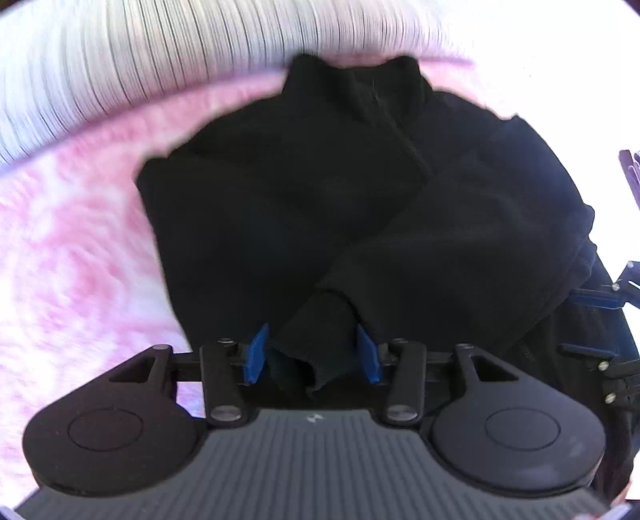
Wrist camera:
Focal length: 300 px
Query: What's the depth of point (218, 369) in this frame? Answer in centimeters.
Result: 8.2 cm
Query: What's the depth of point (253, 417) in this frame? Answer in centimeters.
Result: 6.1 cm
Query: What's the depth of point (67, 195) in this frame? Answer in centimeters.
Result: 20.0 cm
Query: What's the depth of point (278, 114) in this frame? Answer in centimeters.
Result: 25.5 cm
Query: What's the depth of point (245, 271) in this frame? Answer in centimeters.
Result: 19.2 cm
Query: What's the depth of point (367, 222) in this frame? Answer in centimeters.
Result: 22.2 cm
